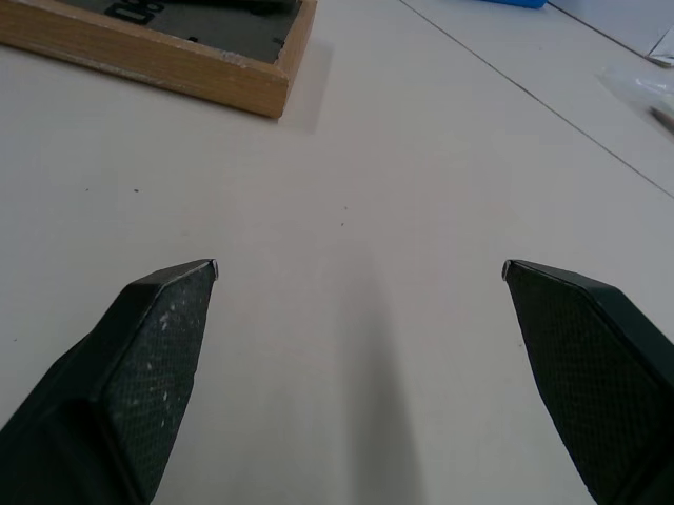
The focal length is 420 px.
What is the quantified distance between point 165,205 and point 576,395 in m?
0.133

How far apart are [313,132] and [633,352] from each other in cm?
16.8

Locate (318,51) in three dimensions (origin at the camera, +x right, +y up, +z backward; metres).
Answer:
(-0.008, 0.124, -0.255)

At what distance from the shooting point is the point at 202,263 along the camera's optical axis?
0.308ft

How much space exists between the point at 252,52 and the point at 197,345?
16.4 cm

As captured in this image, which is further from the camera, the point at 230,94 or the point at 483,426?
the point at 230,94

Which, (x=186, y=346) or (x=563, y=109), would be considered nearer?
(x=186, y=346)

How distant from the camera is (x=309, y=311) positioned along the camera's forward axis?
137 millimetres

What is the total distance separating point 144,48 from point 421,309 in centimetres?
15.7

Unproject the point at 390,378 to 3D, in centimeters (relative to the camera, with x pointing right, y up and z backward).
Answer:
(1.8, -3.9, -12.9)

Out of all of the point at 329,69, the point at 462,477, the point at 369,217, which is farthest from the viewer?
the point at 329,69

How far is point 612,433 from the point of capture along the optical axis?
6.4 cm

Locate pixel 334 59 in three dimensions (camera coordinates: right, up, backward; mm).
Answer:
(2, 118, -254)

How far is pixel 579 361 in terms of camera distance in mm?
72

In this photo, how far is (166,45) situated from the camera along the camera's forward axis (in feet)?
0.567

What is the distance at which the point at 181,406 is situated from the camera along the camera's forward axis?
0.252 feet

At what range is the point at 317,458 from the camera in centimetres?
10.9

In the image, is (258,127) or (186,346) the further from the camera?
(258,127)

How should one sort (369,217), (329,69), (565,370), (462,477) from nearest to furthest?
1. (565,370)
2. (462,477)
3. (369,217)
4. (329,69)

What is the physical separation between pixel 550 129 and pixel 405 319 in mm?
209

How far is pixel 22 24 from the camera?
0.170 m

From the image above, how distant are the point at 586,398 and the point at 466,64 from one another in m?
0.303

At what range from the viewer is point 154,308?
0.222 ft
